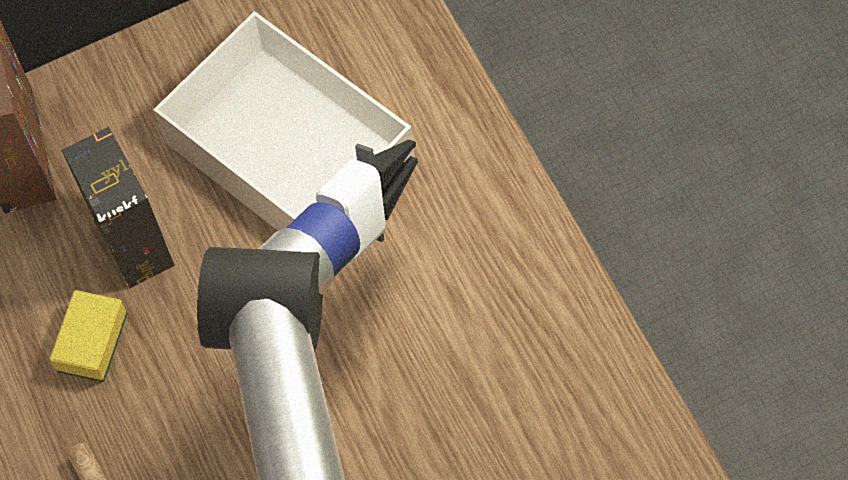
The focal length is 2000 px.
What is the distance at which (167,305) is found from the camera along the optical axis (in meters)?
2.32

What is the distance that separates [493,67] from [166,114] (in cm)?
108.4

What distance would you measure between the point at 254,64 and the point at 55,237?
12.71 inches

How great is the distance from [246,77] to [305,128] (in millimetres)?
105

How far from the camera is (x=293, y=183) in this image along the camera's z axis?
2.38 metres

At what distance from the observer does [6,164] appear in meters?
2.29

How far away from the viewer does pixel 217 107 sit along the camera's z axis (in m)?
2.43

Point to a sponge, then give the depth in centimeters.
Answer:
[88,336], 226.5 centimeters

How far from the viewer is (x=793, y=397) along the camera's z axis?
3067 millimetres

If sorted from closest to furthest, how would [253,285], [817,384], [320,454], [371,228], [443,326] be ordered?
[320,454] < [253,285] < [371,228] < [443,326] < [817,384]

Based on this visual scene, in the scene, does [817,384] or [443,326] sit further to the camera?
[817,384]

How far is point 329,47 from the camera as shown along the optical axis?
2.46 meters

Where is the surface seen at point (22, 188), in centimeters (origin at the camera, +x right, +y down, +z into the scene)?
(-47.0, -6.0, 234.3)

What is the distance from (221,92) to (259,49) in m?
0.07

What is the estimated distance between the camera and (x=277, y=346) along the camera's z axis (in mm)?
1872

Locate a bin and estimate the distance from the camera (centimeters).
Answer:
(272, 121), 241.4 centimeters

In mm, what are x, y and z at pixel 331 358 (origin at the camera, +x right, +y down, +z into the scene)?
(-105, 135, 2278)

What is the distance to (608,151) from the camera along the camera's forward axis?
10.732 feet

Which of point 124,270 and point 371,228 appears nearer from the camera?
point 371,228
